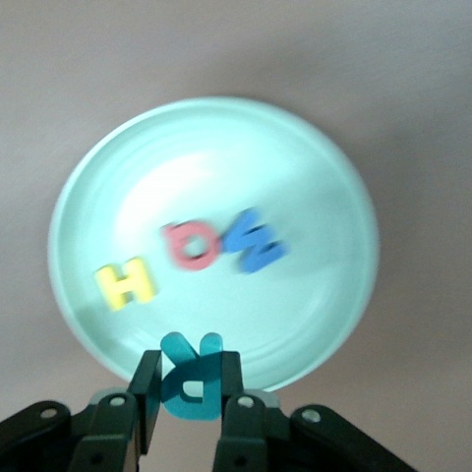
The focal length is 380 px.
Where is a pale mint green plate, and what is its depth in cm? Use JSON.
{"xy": [204, 159], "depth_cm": 23.6}
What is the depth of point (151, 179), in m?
0.240
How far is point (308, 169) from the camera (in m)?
0.230
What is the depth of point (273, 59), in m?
0.226
